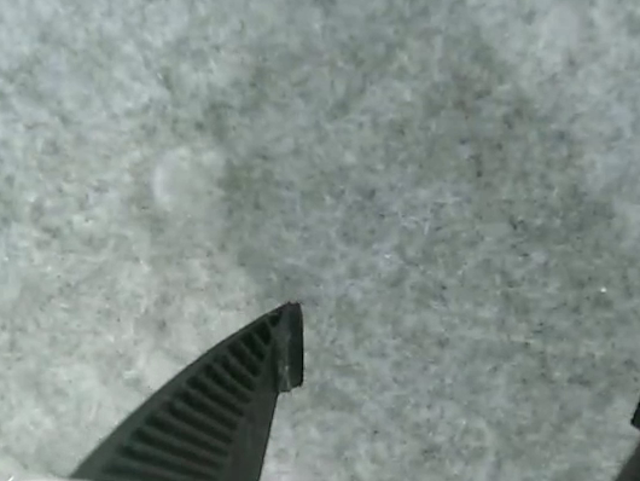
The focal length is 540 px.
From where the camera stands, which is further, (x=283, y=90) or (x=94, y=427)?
(x=94, y=427)

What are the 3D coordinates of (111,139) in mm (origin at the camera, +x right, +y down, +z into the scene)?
(-48, -23, 129)

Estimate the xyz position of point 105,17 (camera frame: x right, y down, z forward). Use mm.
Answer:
(-48, -50, 124)

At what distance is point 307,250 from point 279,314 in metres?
0.018

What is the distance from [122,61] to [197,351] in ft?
0.229

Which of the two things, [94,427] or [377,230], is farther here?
[94,427]

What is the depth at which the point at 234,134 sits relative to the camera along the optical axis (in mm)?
124

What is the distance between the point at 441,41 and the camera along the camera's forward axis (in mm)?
113

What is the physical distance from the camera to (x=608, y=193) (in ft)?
0.373

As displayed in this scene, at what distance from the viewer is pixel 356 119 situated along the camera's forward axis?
0.119 meters

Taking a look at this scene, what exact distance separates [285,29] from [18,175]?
7.2cm

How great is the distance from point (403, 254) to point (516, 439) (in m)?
0.052

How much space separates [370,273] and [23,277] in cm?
8.6

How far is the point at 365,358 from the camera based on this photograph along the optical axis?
5.09 inches

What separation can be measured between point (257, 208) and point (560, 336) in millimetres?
75

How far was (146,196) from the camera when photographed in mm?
130

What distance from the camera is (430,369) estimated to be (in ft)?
0.418

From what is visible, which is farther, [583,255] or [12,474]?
[12,474]

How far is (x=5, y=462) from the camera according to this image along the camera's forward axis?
0.151 meters

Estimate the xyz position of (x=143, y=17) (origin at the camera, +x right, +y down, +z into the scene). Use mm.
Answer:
(-39, -49, 123)

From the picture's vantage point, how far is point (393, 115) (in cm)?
11.7
